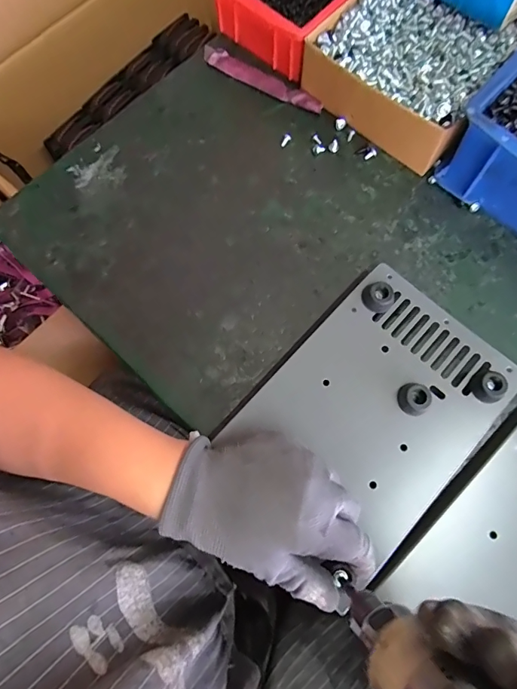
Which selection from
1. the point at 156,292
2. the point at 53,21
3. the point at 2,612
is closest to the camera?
the point at 2,612

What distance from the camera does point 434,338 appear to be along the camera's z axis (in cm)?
34.6

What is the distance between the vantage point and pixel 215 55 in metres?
0.446

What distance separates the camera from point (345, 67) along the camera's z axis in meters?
0.388

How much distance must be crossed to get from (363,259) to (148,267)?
7.83 inches

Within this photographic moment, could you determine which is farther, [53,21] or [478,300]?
[53,21]

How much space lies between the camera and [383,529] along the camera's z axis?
300 millimetres

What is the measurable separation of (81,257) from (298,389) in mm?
236

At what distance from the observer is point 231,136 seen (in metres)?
0.434

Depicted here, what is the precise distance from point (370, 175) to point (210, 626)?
1.392 feet

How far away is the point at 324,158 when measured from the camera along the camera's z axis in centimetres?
42.0

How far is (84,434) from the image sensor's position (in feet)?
0.893

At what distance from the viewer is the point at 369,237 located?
1.285ft

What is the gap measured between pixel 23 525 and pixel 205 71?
1.498ft

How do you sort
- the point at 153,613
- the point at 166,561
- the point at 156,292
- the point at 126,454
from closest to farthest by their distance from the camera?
the point at 126,454, the point at 153,613, the point at 166,561, the point at 156,292

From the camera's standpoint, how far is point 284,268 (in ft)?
1.270

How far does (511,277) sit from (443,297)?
0.067 metres

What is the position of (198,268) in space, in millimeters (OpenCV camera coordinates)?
(-55, -70, 387)

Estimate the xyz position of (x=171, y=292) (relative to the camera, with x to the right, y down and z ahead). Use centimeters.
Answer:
(-7.9, -4.7, 38.3)

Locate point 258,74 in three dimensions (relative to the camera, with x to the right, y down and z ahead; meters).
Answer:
(0.000, -0.281, 0.439)

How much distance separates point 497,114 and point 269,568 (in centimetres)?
38.9

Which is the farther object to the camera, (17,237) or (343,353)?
(17,237)

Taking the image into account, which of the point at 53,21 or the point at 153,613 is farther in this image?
the point at 53,21
